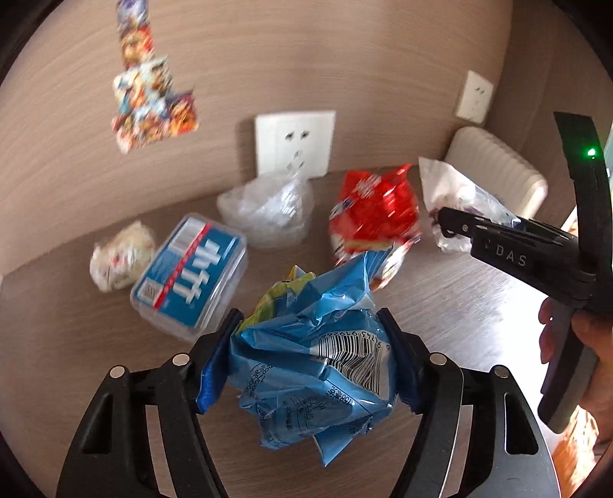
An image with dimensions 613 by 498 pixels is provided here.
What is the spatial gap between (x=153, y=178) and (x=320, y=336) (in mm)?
233

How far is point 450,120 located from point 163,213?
0.418 m

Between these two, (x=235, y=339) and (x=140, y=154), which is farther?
(x=140, y=154)

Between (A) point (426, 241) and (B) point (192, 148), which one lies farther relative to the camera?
(A) point (426, 241)

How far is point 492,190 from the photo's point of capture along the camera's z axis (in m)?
0.250

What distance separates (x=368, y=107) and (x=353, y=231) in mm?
168

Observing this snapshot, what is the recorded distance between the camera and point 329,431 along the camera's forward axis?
0.072m

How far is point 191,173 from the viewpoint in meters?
0.217

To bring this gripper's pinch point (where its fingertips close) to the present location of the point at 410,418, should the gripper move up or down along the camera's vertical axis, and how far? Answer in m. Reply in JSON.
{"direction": "down", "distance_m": 0.073}

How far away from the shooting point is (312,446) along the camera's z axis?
107 millimetres

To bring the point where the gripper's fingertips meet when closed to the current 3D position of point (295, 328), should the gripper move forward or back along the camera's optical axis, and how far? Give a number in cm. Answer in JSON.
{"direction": "back", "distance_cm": 5.1}

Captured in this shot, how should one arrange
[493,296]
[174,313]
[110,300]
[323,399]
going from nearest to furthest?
[323,399]
[174,313]
[110,300]
[493,296]

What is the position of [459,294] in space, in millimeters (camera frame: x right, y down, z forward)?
(140, 35, 183)

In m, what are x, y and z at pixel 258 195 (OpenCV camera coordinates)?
(-0.038, -0.047, 0.176)

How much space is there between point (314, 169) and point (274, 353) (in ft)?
0.759

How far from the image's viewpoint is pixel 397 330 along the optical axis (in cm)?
9.0

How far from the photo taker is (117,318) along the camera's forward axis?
0.145m

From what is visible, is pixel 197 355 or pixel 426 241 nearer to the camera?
pixel 197 355

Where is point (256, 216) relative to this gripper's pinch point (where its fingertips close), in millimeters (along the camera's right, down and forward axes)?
(-37, -65, 42)

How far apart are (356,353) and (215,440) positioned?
111 millimetres

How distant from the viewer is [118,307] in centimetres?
15.1

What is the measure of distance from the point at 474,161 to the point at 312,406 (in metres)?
0.372

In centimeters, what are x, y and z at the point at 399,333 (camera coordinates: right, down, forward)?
(3.8, 3.2, 8.9)

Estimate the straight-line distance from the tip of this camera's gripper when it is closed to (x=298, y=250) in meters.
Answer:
0.083

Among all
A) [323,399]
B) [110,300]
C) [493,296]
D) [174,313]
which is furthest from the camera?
[493,296]

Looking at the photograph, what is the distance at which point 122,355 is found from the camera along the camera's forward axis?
12.7cm

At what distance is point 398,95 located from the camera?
0.728ft
